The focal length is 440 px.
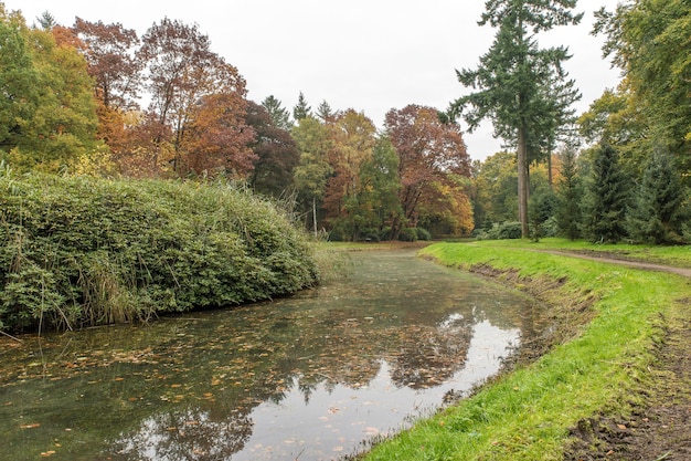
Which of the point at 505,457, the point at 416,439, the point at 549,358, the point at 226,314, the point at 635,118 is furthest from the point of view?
the point at 635,118

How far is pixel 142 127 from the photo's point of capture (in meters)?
22.0

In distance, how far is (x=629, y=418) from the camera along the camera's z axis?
367 centimetres

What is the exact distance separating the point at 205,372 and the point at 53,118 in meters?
18.6

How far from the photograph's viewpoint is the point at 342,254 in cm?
1691

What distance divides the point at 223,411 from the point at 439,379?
273 cm

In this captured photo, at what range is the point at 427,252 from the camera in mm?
28969

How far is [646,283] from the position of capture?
9195 millimetres

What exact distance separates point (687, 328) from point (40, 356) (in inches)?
375

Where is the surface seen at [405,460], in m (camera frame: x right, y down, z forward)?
(0.45, 1.72, 3.29)

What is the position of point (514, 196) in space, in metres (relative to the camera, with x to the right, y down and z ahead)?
(20.26, -4.09, 52.41)

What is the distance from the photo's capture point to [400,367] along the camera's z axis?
619 centimetres

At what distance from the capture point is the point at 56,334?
8164 mm

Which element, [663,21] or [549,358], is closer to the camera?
[549,358]

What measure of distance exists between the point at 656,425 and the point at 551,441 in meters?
1.09

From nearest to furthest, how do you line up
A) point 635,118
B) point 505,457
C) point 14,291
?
1. point 505,457
2. point 14,291
3. point 635,118

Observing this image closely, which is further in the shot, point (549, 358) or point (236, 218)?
point (236, 218)

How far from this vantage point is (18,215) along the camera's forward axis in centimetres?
842

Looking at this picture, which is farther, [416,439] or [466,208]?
[466,208]

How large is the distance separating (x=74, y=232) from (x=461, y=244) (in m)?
21.7

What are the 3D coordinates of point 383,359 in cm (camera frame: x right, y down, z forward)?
(57, 192, 652)

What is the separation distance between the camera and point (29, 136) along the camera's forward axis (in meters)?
18.9

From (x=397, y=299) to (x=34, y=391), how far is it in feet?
27.3
